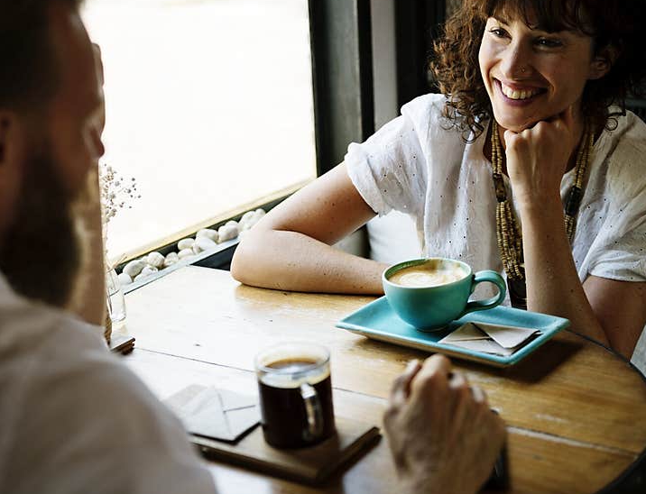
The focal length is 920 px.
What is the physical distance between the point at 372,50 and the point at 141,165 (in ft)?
3.06

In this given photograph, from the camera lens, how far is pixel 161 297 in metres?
1.80

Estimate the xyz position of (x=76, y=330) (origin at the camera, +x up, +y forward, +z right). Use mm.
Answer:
(-73, 803, -215)

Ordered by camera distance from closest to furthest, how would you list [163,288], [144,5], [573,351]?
[573,351]
[163,288]
[144,5]

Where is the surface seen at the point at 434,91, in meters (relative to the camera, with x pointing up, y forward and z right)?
(0.51, 3.06, 0.37)

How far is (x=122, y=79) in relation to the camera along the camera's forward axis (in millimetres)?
2395

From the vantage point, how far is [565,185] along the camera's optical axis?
198cm

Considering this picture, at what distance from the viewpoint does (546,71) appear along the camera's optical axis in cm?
188

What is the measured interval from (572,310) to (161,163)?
1.32 m

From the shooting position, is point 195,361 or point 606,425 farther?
point 195,361

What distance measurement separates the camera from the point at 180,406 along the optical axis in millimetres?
1312

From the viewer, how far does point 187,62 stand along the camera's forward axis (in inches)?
103

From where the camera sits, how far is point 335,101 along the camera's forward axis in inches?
121

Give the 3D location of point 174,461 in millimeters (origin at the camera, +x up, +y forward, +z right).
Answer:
(-188, 801, -129)

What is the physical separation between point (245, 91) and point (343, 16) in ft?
1.35

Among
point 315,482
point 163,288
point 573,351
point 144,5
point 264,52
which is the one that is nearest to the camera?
point 315,482

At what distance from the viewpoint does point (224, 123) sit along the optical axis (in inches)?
110

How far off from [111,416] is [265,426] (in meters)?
0.46

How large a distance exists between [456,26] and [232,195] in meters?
0.99

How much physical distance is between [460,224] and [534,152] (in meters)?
0.29

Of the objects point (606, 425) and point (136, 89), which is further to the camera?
point (136, 89)

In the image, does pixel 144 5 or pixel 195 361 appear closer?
pixel 195 361

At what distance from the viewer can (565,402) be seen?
4.25ft
